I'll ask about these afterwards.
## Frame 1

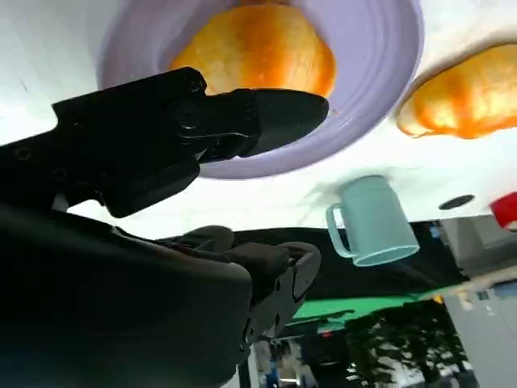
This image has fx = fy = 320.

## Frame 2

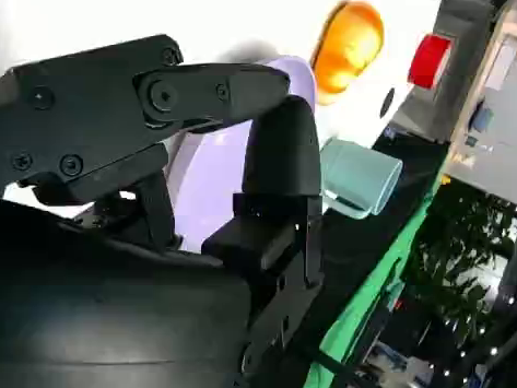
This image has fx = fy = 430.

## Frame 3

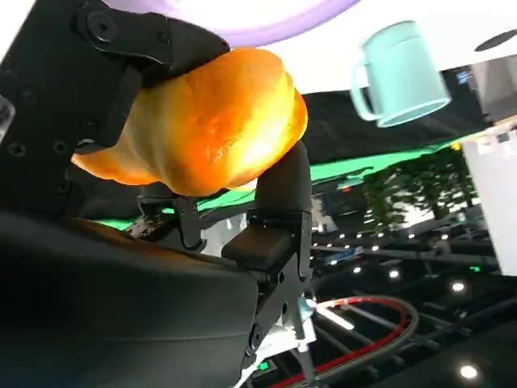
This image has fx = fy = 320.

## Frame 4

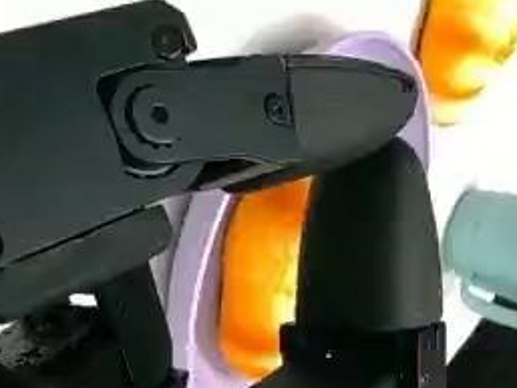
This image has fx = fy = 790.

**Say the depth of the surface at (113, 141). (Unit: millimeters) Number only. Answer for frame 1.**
72

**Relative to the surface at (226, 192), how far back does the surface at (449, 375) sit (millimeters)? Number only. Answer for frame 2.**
3763

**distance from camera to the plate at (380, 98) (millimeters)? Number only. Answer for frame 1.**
230

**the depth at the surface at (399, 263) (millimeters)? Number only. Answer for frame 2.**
1249

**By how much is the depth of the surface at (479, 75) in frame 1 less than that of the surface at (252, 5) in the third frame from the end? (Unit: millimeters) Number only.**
72

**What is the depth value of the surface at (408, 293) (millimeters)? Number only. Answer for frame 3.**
4816

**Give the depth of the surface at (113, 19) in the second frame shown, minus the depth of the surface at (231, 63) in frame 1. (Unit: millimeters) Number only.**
45

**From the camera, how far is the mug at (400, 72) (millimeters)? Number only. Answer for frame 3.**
337

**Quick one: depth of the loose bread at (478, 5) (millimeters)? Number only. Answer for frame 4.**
406

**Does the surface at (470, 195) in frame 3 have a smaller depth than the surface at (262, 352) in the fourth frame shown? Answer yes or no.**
No

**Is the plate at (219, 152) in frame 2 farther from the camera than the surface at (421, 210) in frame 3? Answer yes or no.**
No

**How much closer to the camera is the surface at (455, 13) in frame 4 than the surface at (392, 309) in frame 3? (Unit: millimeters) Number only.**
4469

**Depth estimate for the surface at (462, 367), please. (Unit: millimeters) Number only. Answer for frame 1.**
3418

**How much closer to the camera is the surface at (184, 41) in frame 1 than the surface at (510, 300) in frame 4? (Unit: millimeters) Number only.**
368

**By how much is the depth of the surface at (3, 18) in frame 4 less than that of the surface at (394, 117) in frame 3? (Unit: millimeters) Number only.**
168

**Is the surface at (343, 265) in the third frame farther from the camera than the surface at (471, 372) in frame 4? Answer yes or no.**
Yes

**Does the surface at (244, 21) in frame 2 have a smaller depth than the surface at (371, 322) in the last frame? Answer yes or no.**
No

